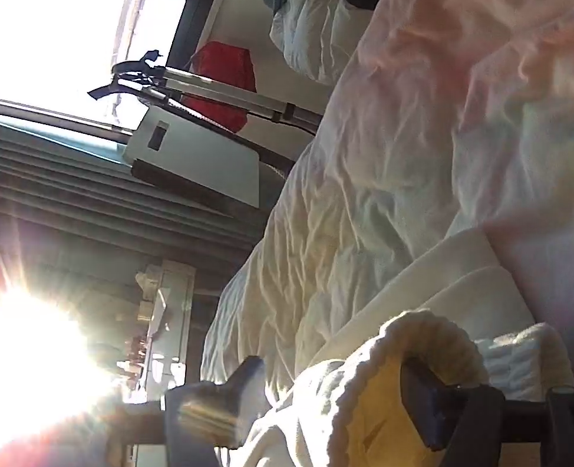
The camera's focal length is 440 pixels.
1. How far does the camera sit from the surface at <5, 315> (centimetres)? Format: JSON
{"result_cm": 188.6}
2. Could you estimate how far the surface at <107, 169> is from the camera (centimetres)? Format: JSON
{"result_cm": 170.9}
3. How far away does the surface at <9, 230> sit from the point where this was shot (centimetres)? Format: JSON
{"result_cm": 192.0}
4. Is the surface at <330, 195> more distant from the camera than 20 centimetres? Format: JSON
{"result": true}
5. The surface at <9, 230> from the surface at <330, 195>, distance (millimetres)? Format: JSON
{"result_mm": 2074}
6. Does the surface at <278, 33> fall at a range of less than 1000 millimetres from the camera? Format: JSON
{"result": false}
